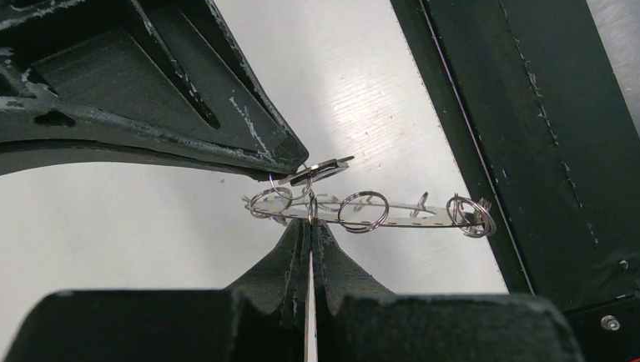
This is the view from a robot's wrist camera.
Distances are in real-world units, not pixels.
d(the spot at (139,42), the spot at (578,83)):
37.4 centimetres
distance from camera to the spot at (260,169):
13.4 centimetres
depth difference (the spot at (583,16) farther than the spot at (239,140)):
20.4 centimetres
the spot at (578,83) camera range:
33.6 centimetres
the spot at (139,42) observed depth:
11.9 centimetres
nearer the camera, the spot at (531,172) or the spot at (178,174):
the spot at (531,172)
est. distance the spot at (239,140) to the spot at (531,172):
31.8 centimetres
